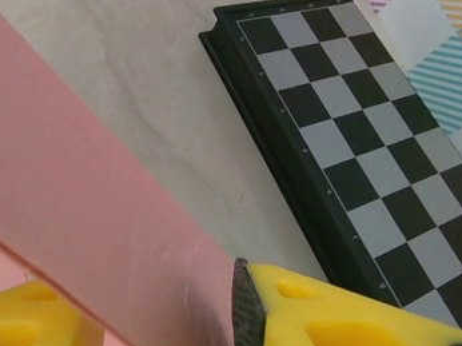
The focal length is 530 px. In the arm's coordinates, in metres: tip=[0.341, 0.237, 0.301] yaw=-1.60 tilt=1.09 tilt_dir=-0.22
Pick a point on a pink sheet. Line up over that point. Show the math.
Pink sheet: pixel (88, 214)
Where the gripper would land: (173, 294)
Offset right in the image ≈ -0.019 m
Offset up in the image ≈ 0.006 m
Image right, in the arm's axes = (cos(yaw), sin(yaw)) = (cos(-1.60), sin(-1.60)) = (-0.029, -1.000)
Image up, in the arm's axes = (-sin(yaw), cos(yaw)) = (1.000, -0.029)
Move = offset right · image right + offset up · image up = -0.019 · (-0.029, -1.000) + 0.006 · (1.000, -0.029) = (0.007, 0.019) m
New position = tip + move = (0.341, 0.237) + (0.007, 0.019) = (0.348, 0.256) m
Distance to move = √(0.007² + 0.019²) = 0.02025 m
Lined up already (within 0.02 m)? 0.02025 ≥ 0.02, so no
